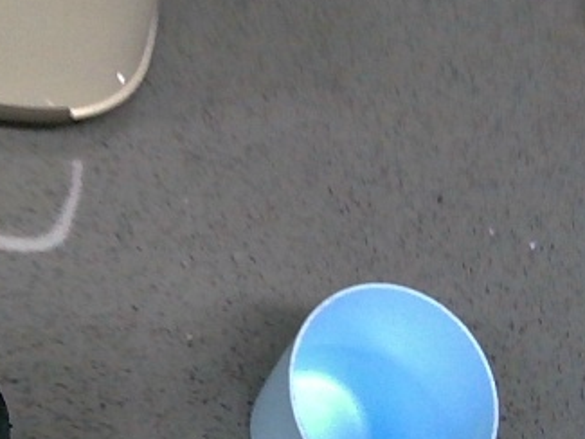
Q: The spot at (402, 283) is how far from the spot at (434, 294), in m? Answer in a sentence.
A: The direct distance between the spot at (434, 294) and the spot at (402, 283) works out to 0.018 meters.
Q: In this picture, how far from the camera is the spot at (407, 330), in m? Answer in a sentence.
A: The estimated depth of the spot at (407, 330) from the camera is 0.272 meters.
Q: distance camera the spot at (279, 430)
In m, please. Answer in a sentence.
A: The spot at (279, 430) has a depth from the camera of 0.243 meters.
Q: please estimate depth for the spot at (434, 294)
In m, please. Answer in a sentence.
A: In camera coordinates, the spot at (434, 294) has a depth of 0.363 meters.
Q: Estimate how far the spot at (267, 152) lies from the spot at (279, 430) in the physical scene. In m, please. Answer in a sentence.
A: The distance of the spot at (279, 430) from the spot at (267, 152) is about 0.165 meters.
